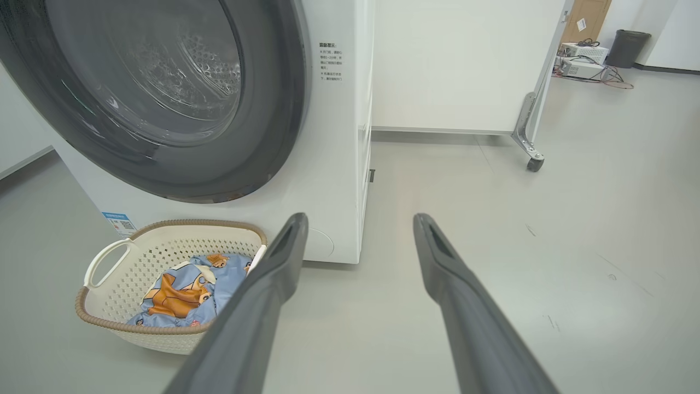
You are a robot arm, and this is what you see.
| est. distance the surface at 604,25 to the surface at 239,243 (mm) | 3334 |
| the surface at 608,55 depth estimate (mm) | 2133 |
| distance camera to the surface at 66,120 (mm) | 404 |
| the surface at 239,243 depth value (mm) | 554 |
